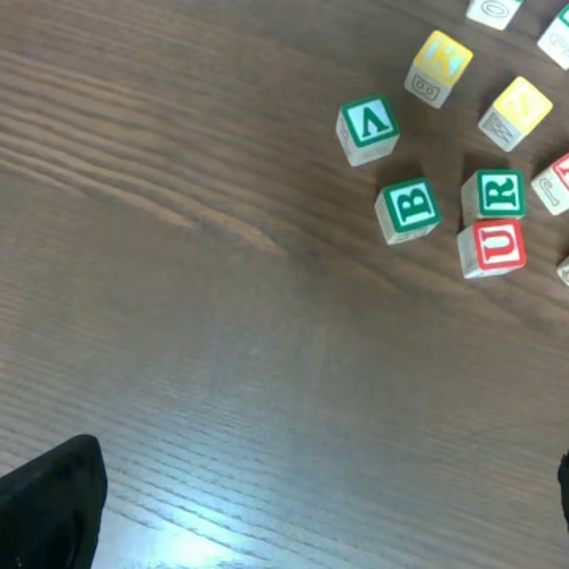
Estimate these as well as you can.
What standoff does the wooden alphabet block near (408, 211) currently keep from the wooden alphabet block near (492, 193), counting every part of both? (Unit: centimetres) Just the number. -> 2.4
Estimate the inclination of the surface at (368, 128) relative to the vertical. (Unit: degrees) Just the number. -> 88
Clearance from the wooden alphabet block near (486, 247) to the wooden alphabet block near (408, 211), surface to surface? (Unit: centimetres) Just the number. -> 1.8
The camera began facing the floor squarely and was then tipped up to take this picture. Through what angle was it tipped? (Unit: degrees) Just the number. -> 9
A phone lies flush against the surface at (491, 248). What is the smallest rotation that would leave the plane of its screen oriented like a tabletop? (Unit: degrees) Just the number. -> 3
